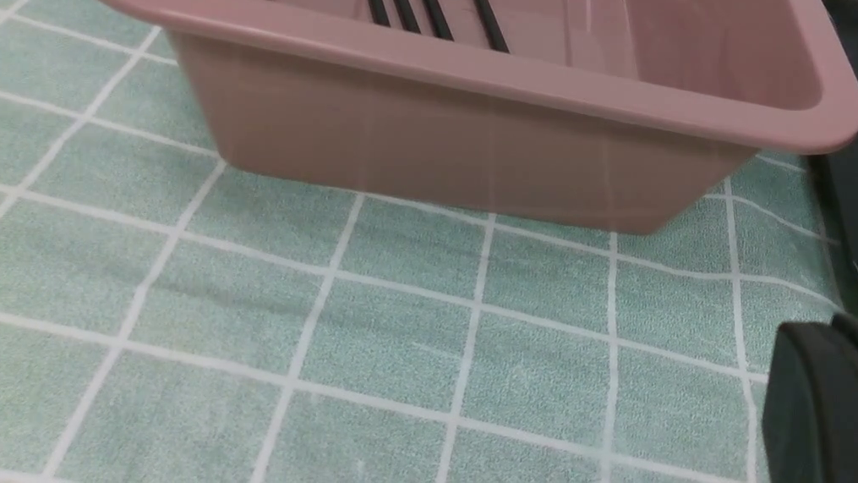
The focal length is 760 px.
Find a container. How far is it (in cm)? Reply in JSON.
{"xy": [674, 69], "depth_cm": 32.4}
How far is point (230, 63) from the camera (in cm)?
20.0
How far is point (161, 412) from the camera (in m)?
0.196
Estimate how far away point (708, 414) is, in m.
0.241
